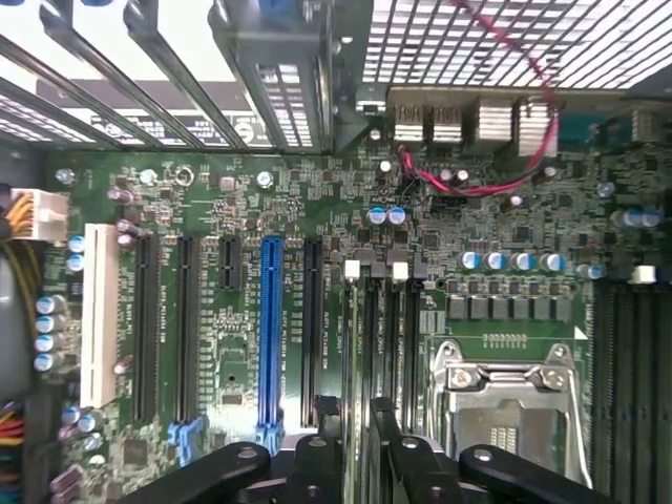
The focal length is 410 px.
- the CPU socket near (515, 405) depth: 20 centimeters.
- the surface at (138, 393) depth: 20 centimeters.
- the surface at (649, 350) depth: 20 centimeters.
